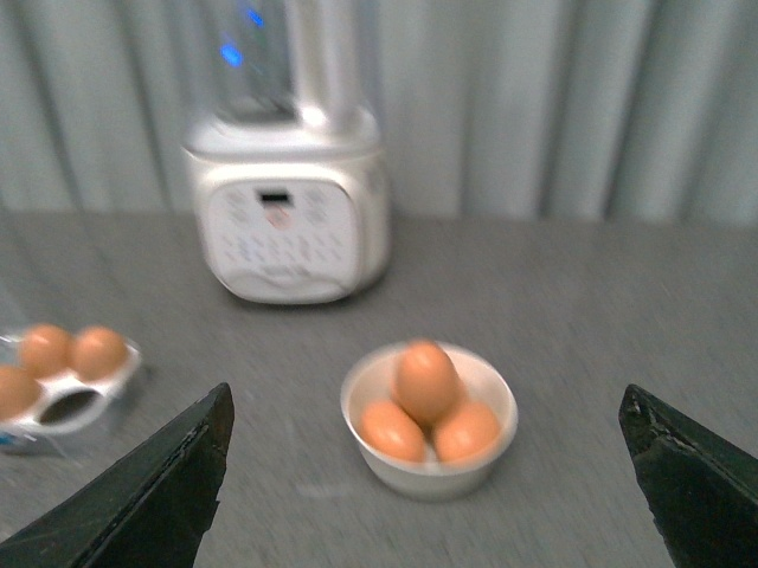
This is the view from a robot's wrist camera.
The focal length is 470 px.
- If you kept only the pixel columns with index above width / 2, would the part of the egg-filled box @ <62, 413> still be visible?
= no
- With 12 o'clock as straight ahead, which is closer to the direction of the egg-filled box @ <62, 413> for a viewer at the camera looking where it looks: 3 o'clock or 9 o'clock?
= 9 o'clock
